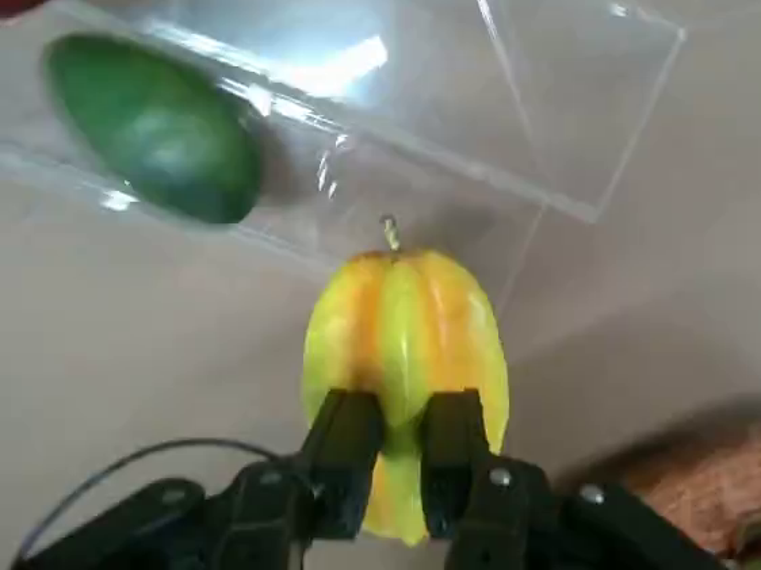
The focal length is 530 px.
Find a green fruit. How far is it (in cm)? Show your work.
Position in the image: (156, 123)
Opposite edges: (115, 175), (194, 65)
Apparent size = sqrt((194 - 115)^2 + (175 - 65)^2) = 135 px
Actual size ≈ 5.3 cm
Depth = focal length * actual size / apparent size = 530 * 5.3 / 135 = 20.8 cm
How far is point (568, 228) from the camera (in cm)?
30.8
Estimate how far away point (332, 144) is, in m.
0.281
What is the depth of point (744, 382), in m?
0.349
